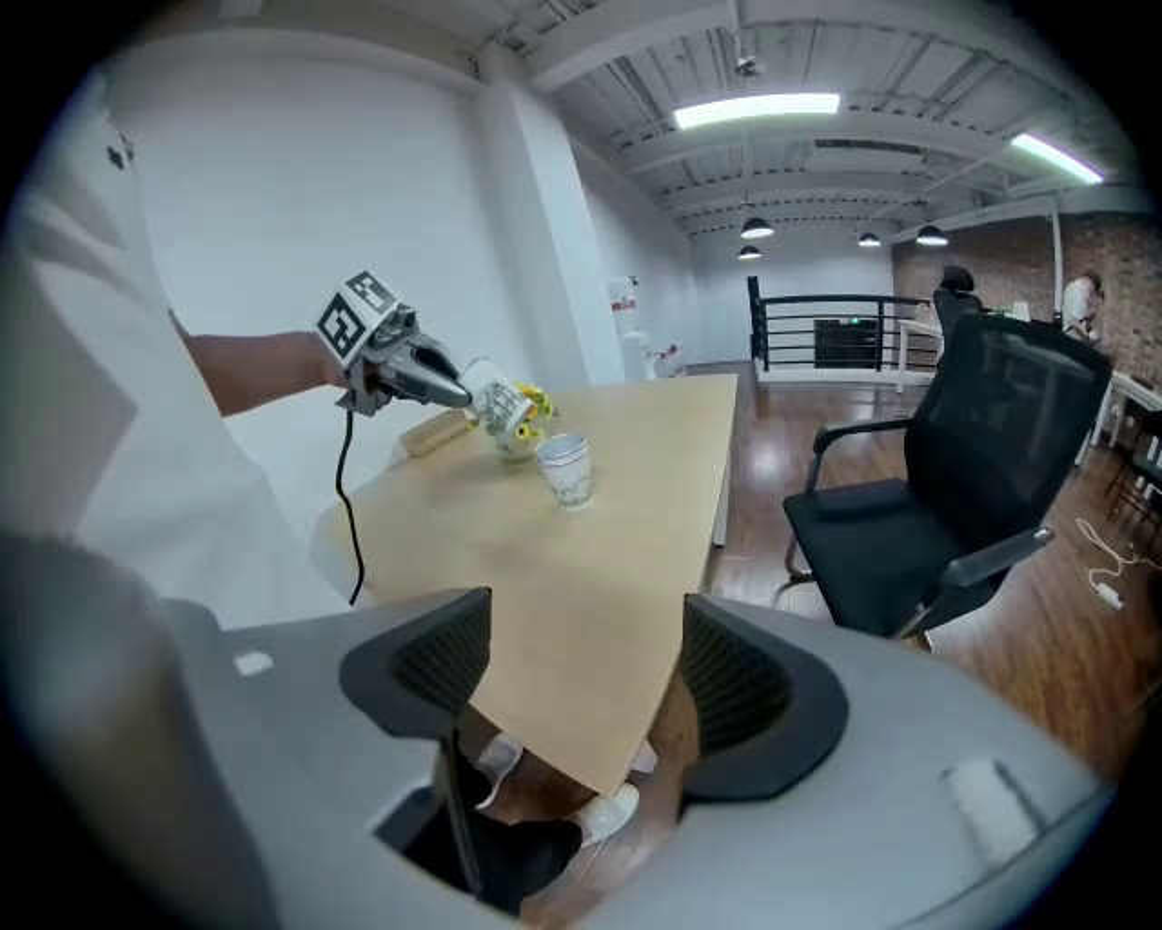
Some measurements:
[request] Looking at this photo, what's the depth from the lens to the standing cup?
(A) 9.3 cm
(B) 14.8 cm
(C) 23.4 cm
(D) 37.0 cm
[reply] (D)
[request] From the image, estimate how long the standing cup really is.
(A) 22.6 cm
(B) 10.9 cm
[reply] (B)
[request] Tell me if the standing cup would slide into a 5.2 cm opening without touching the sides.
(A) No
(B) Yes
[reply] (A)
